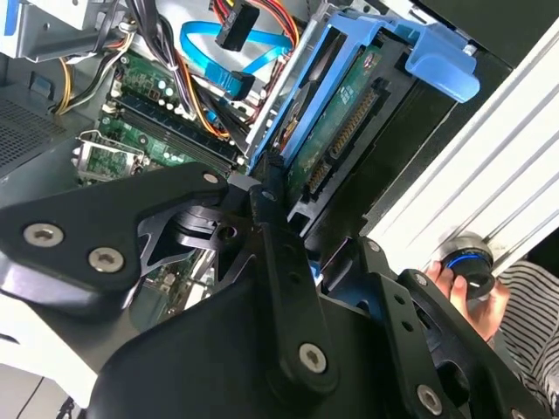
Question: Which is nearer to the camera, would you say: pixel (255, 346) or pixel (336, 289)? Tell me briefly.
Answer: Going with pixel (255, 346).

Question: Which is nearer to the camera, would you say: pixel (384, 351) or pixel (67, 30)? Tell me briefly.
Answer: Going with pixel (384, 351).

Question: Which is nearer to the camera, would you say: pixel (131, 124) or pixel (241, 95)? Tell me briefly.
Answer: Going with pixel (241, 95).

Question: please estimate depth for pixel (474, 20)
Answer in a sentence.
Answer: It's 170 millimetres away.

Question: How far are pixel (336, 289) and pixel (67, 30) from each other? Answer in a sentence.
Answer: I'd say 263 millimetres.

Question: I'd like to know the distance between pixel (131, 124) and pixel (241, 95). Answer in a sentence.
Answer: I'd say 241 millimetres.

